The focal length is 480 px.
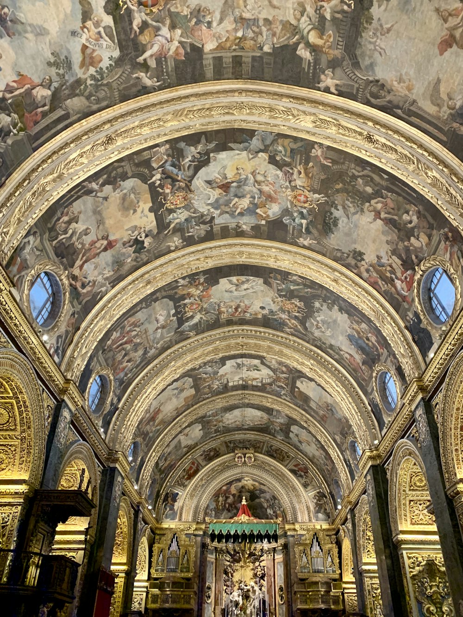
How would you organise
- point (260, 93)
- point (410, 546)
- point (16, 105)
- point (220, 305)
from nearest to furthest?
point (16, 105) < point (260, 93) < point (410, 546) < point (220, 305)

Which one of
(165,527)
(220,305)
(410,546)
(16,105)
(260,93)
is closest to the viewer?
(16,105)

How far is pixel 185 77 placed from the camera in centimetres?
1171

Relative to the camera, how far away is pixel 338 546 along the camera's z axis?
25.4 meters

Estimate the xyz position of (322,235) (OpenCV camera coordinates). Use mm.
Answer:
(2952, -2366, 15430)

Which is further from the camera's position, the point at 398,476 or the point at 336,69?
the point at 398,476

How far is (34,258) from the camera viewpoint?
40.4 ft

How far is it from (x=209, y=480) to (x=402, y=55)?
82.5 ft

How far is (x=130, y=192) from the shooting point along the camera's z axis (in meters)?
13.8

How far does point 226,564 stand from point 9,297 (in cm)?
2484

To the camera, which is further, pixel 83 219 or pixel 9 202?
pixel 83 219

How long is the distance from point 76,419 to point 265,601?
1988 cm

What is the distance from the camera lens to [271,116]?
41.3 ft

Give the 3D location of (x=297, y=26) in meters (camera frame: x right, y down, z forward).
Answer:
(1.48, -6.32, 10.62)

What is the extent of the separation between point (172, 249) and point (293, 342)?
7264mm

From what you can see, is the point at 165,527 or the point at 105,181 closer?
the point at 105,181

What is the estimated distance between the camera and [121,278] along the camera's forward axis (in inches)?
625

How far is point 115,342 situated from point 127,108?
8.49 m

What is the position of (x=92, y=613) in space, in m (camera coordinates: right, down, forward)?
(-4.38, 9.64, 15.02)

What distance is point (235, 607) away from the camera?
92.2ft

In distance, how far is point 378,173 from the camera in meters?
12.7

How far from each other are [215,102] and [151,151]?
2194mm

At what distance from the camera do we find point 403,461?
15578 mm
